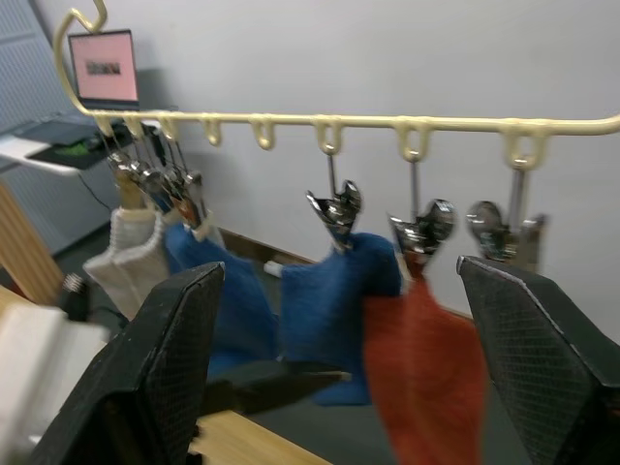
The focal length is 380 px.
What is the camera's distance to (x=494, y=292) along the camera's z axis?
0.088 meters

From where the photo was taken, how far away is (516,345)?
77 mm

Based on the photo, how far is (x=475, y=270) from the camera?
99 mm

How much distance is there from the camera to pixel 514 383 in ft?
0.252

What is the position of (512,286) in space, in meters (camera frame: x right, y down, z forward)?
(0.044, 0.012, 0.081)

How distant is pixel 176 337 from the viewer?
0.233 feet

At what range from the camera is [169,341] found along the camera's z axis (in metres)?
0.068

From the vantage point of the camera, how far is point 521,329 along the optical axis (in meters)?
0.076

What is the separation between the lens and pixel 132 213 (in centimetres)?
30.7

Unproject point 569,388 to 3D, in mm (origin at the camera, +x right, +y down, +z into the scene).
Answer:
(44, 27, 63)

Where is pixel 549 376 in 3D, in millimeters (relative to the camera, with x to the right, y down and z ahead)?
(43, 26, 67)

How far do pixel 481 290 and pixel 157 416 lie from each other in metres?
0.077

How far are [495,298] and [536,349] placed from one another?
18 mm

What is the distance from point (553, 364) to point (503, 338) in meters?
0.016

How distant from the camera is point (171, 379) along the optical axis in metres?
0.068
